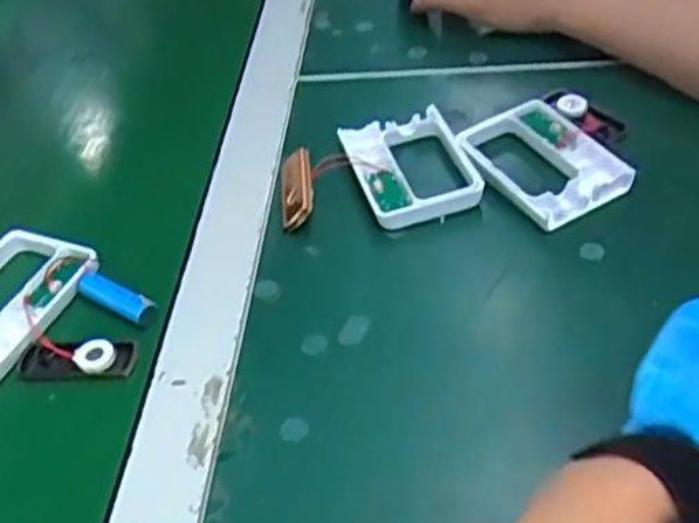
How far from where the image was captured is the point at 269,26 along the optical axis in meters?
0.680

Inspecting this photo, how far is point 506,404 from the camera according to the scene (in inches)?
15.16

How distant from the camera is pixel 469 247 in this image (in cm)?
46.6

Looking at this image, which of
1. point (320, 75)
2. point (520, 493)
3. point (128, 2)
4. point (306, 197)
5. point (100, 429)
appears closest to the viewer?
point (520, 493)

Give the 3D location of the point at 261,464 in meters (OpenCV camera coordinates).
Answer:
(-0.041, 0.095, 0.374)

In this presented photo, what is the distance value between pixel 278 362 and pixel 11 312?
157mm

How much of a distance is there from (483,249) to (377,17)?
29.2 centimetres

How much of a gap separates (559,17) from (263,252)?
287mm

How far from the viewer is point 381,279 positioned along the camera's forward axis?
447 millimetres

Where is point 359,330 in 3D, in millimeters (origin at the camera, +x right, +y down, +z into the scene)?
(6, 37, 424)

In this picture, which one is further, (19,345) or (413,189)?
(413,189)

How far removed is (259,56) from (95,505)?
37.2 centimetres

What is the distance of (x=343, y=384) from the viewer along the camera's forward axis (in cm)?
40.1

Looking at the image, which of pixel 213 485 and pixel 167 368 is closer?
pixel 213 485

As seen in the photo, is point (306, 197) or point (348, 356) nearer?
point (348, 356)

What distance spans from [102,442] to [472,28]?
0.427 m

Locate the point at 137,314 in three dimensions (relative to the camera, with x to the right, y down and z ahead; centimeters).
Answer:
(-11.6, 2.9, 44.6)

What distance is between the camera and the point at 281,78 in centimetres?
61.7

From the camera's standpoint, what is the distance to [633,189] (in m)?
0.480

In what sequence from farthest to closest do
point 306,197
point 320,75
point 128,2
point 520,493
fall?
point 128,2
point 320,75
point 306,197
point 520,493

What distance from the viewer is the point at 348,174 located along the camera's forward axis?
50.5 centimetres

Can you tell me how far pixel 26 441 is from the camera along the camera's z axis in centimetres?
41.1

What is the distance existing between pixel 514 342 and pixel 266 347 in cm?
13.0
